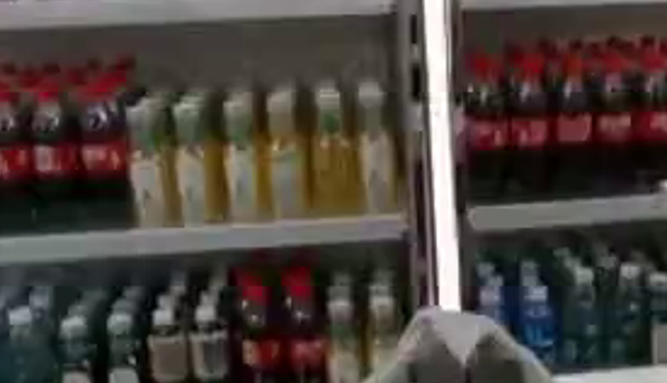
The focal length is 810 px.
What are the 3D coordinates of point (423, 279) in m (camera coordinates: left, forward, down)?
(-0.138, 1.209, 0.134)

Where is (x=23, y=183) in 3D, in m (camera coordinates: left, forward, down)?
(0.474, 1.319, -0.012)

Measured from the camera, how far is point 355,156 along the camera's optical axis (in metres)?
1.31

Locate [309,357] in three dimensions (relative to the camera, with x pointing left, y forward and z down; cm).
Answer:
(3.6, 133.6, 27.3)

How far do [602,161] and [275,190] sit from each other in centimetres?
54.4

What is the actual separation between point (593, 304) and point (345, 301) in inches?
16.47

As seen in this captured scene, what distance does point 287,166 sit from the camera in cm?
130.2

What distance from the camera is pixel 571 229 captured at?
58.87 inches

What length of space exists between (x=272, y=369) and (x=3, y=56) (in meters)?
0.79

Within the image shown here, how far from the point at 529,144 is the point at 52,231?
763 millimetres

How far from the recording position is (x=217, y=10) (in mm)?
1256

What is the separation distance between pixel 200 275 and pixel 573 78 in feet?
2.52

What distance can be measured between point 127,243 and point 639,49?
90.6cm

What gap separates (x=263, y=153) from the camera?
4.307 ft

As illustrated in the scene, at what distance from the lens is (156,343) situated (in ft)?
4.40

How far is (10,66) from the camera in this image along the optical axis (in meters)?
1.55

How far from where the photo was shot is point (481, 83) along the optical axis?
1.28 m

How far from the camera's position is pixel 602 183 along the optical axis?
131.5 cm
